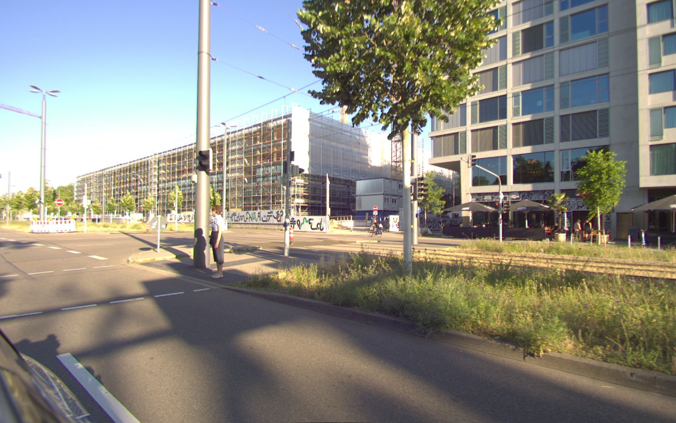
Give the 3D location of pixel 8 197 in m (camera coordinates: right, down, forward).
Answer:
(-59.80, -2.34, 64.86)

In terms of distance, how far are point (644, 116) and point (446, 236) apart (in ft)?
59.0

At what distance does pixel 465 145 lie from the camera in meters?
39.5

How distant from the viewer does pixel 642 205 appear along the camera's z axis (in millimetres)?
29582

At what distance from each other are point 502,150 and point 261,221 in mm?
35277

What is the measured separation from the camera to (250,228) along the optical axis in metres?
58.0

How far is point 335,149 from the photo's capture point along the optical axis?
72.4 meters

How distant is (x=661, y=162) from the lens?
27513 millimetres

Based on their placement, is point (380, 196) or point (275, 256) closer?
point (275, 256)

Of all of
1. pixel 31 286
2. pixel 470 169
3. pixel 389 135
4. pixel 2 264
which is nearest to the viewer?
pixel 389 135

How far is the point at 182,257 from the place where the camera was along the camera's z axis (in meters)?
11.9

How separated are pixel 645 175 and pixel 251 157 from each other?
61002 millimetres

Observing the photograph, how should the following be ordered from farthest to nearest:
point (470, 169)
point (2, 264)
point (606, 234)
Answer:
1. point (470, 169)
2. point (606, 234)
3. point (2, 264)

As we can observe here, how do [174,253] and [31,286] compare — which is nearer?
[31,286]

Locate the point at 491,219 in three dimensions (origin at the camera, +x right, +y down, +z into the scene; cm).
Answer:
(1828, 97, 4051)

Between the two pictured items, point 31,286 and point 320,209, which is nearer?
point 31,286

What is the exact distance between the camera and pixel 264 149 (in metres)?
72.0

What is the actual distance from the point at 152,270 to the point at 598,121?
123 ft

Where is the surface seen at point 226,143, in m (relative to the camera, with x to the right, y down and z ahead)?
(-23.57, -14.46, 77.84)

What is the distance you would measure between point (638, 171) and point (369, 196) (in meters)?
39.0

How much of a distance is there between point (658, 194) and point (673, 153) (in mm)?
3710

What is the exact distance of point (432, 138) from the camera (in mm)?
42260

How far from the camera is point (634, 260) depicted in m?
11.1
